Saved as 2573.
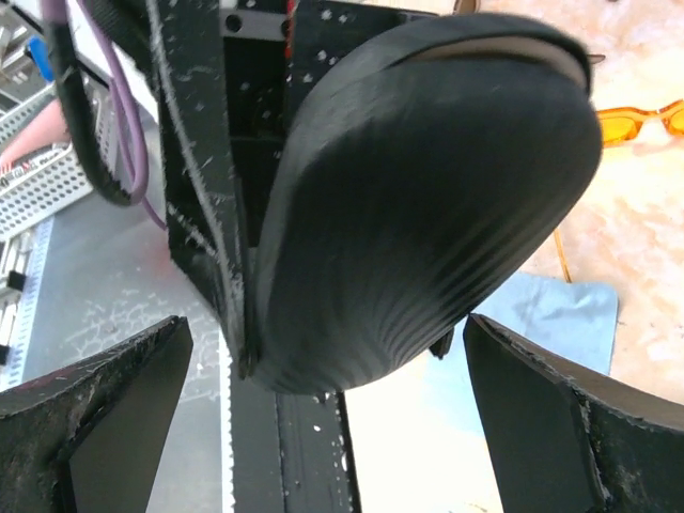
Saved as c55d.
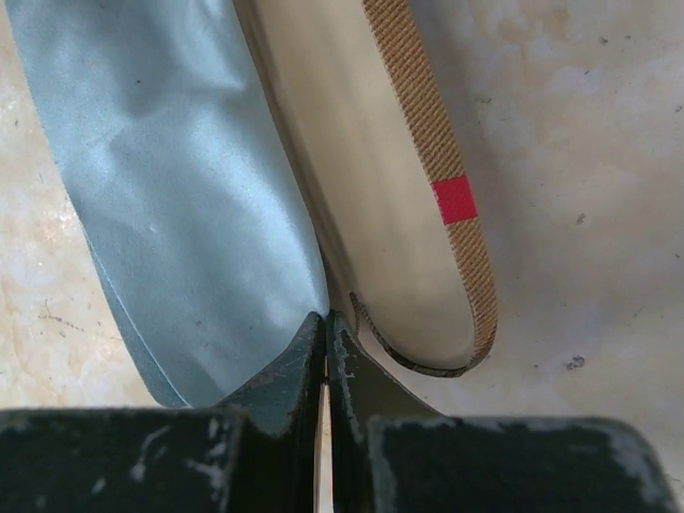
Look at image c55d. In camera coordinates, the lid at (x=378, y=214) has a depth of sixteen centimetres.
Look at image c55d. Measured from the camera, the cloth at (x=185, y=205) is thirteen centimetres away.
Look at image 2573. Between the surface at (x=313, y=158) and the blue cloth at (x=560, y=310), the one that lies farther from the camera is the blue cloth at (x=560, y=310).
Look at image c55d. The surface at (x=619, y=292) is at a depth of thirteen centimetres.
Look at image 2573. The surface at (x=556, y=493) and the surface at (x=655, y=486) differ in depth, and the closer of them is the surface at (x=655, y=486).
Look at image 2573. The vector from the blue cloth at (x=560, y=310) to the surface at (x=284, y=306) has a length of thirty-two centimetres.
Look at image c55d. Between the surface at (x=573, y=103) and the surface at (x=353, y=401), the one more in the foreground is the surface at (x=353, y=401).
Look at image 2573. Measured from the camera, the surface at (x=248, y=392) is forty-six centimetres away.
